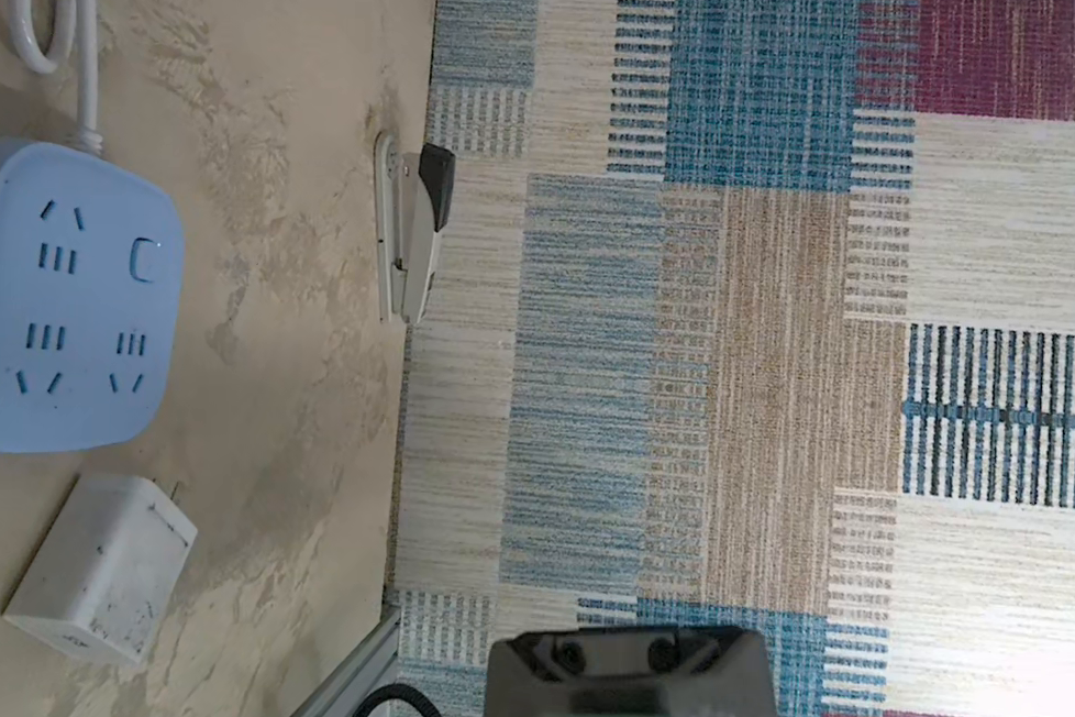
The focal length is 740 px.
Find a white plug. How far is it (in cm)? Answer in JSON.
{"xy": [102, 570], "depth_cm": 28.5}
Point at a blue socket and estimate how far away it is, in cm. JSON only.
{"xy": [33, 295], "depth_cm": 24.3}
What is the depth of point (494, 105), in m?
0.785
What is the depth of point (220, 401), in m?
0.411
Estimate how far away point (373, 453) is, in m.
0.653
